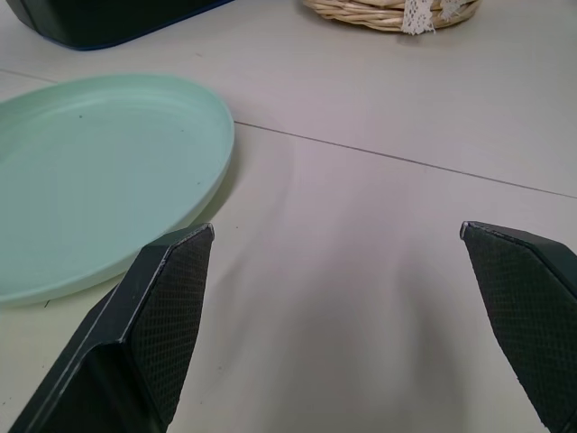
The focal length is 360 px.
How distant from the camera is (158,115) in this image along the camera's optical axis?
0.816 feet

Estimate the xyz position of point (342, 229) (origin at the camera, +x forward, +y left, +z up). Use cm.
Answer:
(18.0, -2.9, -0.7)

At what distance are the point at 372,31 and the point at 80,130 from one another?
28.2 centimetres

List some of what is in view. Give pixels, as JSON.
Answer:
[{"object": "plate", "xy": [99, 172]}]

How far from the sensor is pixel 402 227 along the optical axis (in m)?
0.179

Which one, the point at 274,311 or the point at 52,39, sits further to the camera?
the point at 52,39

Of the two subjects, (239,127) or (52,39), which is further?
(52,39)

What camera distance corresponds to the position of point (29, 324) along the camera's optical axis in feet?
0.475

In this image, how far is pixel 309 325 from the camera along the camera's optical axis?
14.4cm

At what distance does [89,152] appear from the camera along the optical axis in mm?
229

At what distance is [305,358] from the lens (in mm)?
134

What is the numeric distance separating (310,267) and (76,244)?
0.375 ft

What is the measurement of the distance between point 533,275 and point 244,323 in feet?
0.340

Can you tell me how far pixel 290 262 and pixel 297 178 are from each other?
61 millimetres

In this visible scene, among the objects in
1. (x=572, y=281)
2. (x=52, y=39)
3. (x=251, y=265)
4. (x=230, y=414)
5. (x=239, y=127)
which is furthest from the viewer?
(x=52, y=39)

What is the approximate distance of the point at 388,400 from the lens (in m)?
0.123

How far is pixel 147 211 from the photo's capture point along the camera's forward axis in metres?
0.185

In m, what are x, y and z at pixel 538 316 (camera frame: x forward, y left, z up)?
(0.071, -0.051, -0.020)
